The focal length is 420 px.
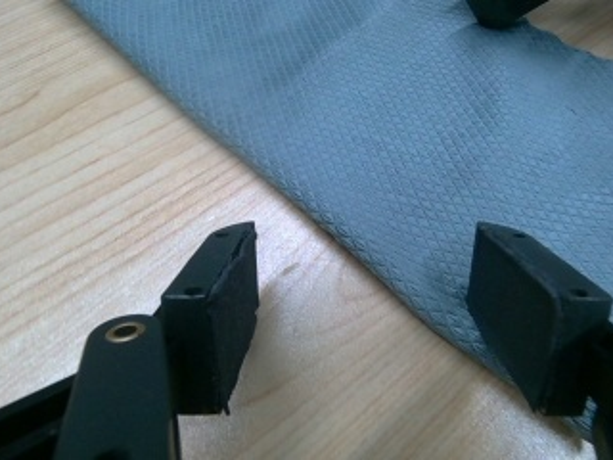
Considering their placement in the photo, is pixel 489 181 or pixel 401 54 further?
pixel 401 54

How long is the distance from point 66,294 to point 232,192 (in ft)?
0.173

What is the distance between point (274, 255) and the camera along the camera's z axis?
116 mm

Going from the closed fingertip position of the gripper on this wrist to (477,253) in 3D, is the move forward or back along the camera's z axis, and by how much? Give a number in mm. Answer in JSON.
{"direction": "back", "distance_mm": 26}

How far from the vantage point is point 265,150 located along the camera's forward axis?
0.431 feet

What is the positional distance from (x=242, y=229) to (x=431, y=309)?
0.051m

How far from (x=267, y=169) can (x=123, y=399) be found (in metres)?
0.084

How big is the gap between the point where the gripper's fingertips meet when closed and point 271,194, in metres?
0.034

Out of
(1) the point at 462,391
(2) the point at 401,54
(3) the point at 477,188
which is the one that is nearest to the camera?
(1) the point at 462,391

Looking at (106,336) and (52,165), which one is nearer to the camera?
(106,336)

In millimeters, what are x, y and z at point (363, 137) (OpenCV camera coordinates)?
(18, -30, 133)

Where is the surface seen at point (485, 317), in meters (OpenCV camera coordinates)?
(0.037, 0.018, 0.083)

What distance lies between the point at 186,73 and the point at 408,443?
13.5 cm

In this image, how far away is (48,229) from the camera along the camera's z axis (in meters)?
0.124

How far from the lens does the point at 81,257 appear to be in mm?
119

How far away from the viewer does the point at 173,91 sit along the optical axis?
0.477 ft

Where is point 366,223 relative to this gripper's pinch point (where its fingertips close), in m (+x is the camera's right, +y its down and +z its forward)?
(0.003, -0.010, 0.005)

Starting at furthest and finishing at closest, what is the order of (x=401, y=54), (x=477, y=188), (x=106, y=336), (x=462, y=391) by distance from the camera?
(x=401, y=54) > (x=477, y=188) > (x=462, y=391) > (x=106, y=336)

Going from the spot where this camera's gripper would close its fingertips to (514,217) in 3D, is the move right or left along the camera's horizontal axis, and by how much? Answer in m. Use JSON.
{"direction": "right", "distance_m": 0.038}

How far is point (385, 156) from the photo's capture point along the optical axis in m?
0.129

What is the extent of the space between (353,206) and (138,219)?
63 millimetres

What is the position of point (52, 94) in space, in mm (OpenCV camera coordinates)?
(-91, -48, 152)

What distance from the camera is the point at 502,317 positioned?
7.7 centimetres

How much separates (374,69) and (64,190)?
0.109m

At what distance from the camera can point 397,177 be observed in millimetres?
125

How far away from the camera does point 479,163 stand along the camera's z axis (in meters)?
0.126

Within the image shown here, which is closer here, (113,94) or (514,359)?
(514,359)
